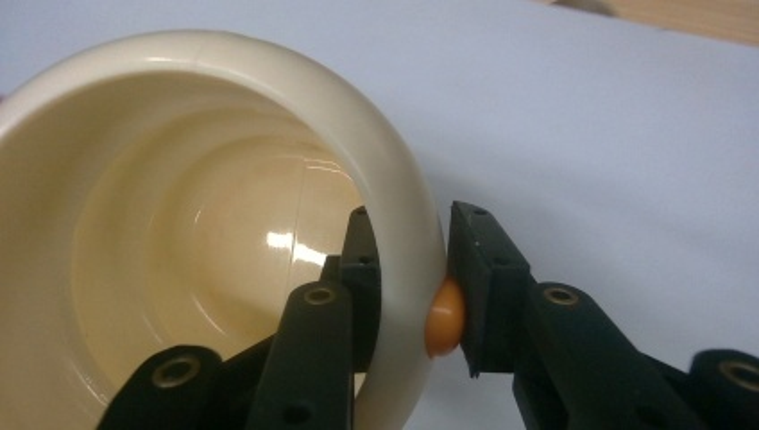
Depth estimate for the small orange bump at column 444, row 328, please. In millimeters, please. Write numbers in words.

seventy-eight millimetres

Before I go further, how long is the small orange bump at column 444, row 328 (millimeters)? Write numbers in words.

fifteen millimetres

